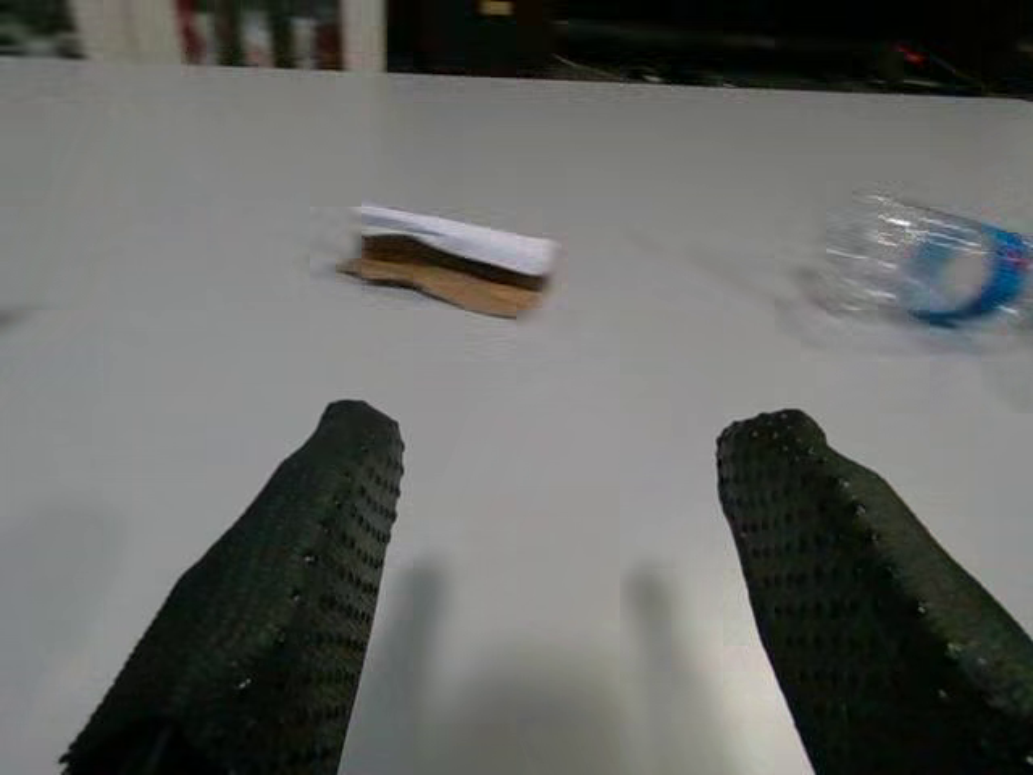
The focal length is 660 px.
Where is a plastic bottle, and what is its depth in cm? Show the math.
Location: (901, 259)
Edges: (920, 322), (936, 210)
Size in pixels = √((936 - 920)² + (322 - 210)²) = 113 px
Actual size ≈ 5.6 cm
Distance from the camera = focal length · actual size / size in pixels = 660 · 5.6 / 113 = 32.7 cm
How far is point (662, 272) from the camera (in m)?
0.344
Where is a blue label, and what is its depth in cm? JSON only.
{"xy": [1009, 254], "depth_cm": 31.0}
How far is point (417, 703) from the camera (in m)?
0.144
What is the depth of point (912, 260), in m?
0.318
